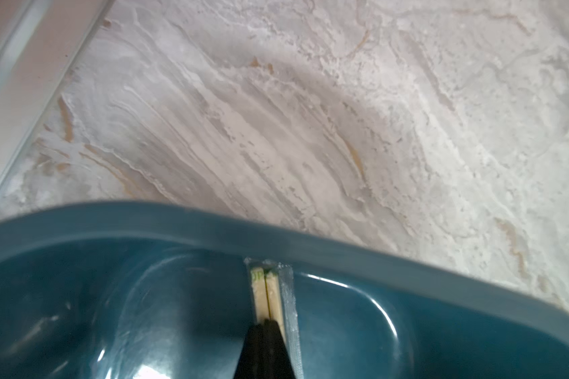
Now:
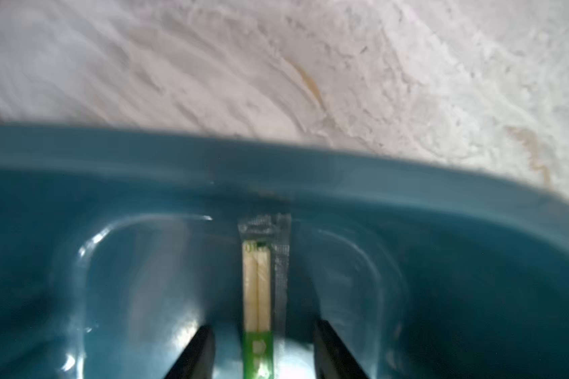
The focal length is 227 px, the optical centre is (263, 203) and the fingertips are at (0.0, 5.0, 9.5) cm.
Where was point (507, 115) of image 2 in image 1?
[496, 210]
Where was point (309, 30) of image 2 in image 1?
[359, 117]
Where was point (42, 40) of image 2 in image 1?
[130, 74]
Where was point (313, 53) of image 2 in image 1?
[361, 135]
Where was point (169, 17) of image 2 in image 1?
[249, 81]
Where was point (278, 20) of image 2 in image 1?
[337, 104]
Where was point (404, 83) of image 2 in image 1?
[426, 172]
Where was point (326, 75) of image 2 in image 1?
[369, 153]
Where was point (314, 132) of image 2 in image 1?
[355, 198]
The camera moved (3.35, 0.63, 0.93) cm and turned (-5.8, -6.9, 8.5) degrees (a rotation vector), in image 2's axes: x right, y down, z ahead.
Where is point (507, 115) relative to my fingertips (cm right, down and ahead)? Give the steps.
Same point in image 1: (496, 210)
Lens distortion: small
Corrected for the turn = (496, 210) rotated by (5.8, 6.9, -8.5) degrees = (560, 144)
Disparity in x = 560 - 507 = 53 px
Pixels from centre = 560 - 263 = 297 px
Depth = (focal length * move right - pixels from centre * move ahead) / disparity = (227 * 3.35 - 297 * 0.93) / 53 = (760.45 - 276.21) / 53 = 484.24 / 53 = 9.1 cm
Right of the camera ≈ 9.9 cm
Down from the camera ≈ -3.3 cm
From the fingertips = (right, down, depth) - fingertips = (9.9, -3.3, 9.1) - (0.0, 5.0, 9.5) = (9.9, -8.3, -0.4) cm
If I closed now, would that point be between the fingertips? no
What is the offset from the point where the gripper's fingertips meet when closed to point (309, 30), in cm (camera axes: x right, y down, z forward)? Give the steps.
Same point in image 1: (359, 117)
Lens distortion: small
Corrected for the turn = (359, 117) rotated by (5.8, 6.9, -8.5) degrees = (381, 66)
Disparity in x = 381 - 309 = 72 px
Pixels from centre = 381 - 263 = 118 px
Depth = (focal length * move right - pixels from centre * move ahead) / disparity = (227 * 3.35 - 118 * 0.93) / 72 = (760.45 - 109.74) / 72 = 650.71 / 72 = 9.0 cm
Right of the camera ≈ 1.8 cm
Down from the camera ≈ -6.5 cm
From the fingertips = (right, down, depth) - fingertips = (1.8, -6.5, 9.0) - (0.0, 5.0, 9.5) = (1.8, -11.5, -0.5) cm
If I closed now, would that point be between the fingertips? no
